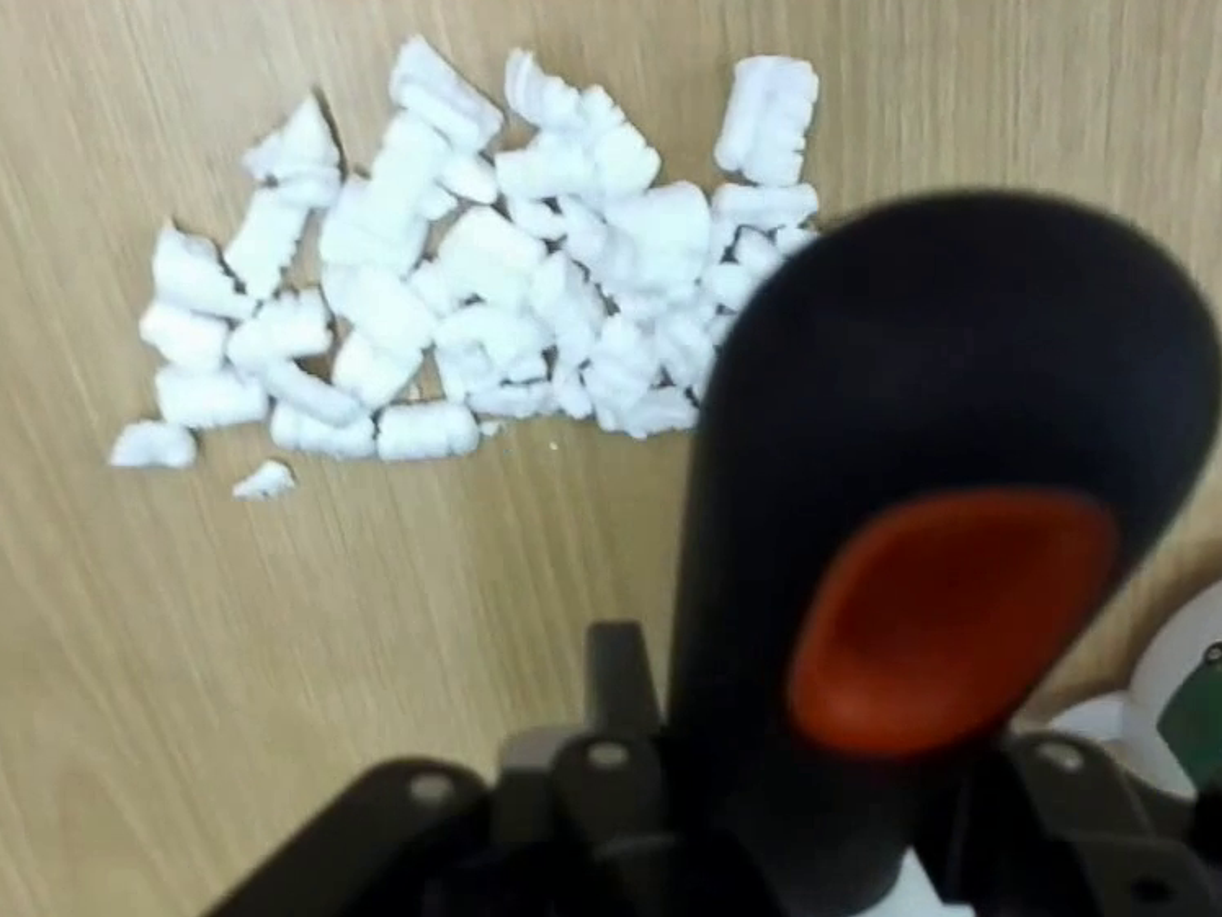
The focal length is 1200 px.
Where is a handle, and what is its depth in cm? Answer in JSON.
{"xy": [961, 422], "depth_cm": 8.0}
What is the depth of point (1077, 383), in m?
0.079
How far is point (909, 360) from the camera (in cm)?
8.0
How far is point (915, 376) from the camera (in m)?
0.080
